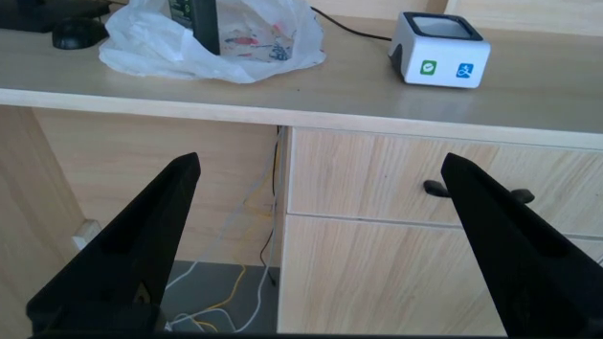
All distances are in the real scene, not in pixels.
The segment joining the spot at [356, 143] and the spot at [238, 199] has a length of 71.2 centimetres.
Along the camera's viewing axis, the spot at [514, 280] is 8.6 centimetres out.
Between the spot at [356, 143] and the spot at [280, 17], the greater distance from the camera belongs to the spot at [280, 17].
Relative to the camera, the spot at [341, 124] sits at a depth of 33.6 centimetres.
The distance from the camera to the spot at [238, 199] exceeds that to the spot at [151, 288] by 91.5 centimetres.
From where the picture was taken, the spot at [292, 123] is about 33.8 centimetres away.
